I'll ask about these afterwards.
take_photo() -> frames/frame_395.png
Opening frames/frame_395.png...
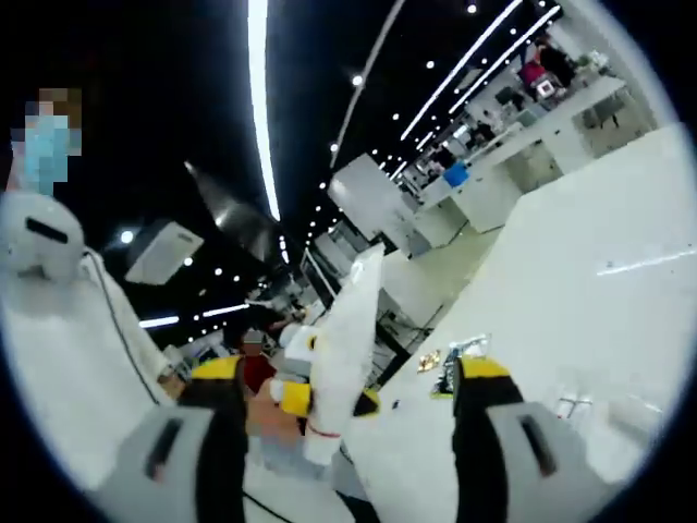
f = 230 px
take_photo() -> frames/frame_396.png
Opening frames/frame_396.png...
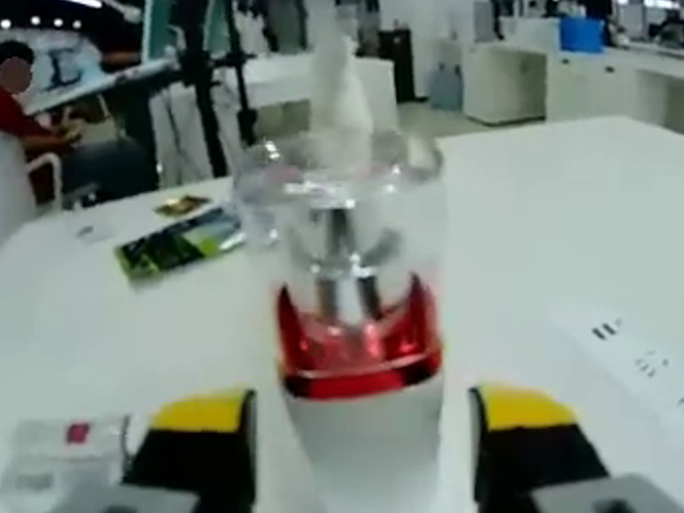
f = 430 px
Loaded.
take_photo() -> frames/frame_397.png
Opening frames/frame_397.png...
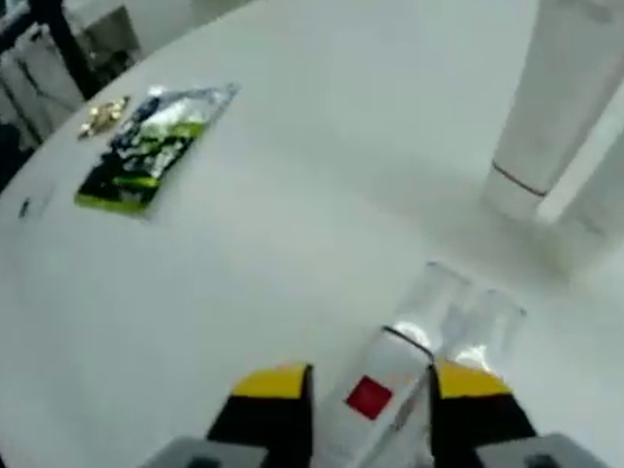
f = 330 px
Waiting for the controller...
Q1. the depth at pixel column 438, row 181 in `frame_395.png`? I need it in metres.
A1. Close to 3.04 m.

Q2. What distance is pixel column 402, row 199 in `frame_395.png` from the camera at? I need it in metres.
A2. Roughly 3.92 m.

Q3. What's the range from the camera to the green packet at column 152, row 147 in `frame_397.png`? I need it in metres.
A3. Estimated at 0.26 m.

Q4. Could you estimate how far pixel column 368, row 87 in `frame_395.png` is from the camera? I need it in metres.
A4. It's about 2.83 m away.

